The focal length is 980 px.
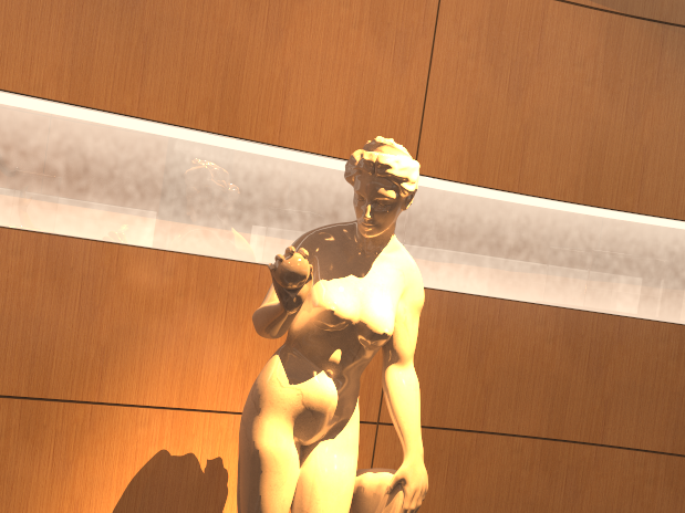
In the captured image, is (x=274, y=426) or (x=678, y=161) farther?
(x=678, y=161)

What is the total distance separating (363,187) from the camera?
2.69 m

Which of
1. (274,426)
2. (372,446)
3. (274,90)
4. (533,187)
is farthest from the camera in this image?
(533,187)

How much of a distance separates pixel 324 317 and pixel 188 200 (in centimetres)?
76

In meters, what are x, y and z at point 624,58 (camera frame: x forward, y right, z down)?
(3.92, 1.08, -0.76)

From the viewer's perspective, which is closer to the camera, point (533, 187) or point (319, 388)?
point (319, 388)

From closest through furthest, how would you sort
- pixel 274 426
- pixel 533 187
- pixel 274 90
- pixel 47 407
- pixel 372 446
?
pixel 274 426 < pixel 47 407 < pixel 274 90 < pixel 372 446 < pixel 533 187

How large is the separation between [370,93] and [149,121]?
82cm

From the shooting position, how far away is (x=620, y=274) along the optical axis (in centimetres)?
394

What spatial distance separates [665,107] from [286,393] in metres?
2.11

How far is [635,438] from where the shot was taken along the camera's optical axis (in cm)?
394

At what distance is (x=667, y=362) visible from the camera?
397 centimetres

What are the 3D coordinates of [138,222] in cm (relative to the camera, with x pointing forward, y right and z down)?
(311, -65, -11)

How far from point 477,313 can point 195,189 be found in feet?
3.97

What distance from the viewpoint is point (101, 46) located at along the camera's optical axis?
3.03 metres

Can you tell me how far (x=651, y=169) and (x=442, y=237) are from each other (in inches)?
36.1

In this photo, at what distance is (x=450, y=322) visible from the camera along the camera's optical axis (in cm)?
370

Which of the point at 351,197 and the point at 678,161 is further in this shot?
the point at 678,161

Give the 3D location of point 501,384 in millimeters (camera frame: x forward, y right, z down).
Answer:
(3796, 607, 490)

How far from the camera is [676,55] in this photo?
3969mm

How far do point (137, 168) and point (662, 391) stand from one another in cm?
225

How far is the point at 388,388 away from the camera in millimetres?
2844

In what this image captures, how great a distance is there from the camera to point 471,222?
3.73 metres
